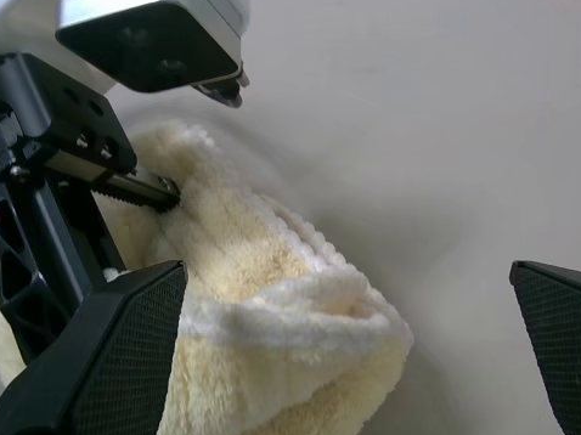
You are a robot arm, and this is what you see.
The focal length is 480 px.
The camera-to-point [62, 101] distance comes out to 13.0 cm.
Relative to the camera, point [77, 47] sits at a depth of 12.7 cm.
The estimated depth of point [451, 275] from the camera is 21.5 cm.
